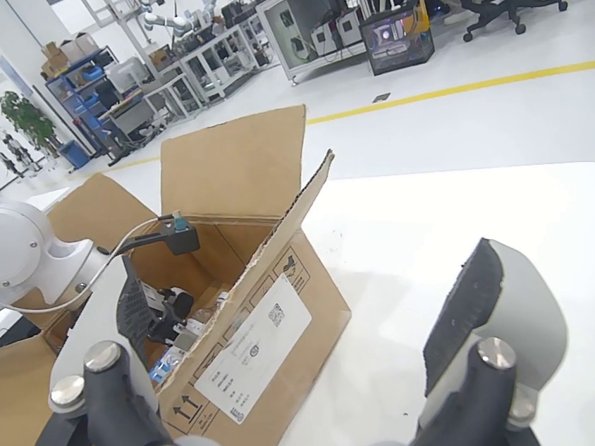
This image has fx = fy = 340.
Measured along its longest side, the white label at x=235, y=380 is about 0.124 m.
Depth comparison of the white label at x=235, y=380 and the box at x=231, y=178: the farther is the box.
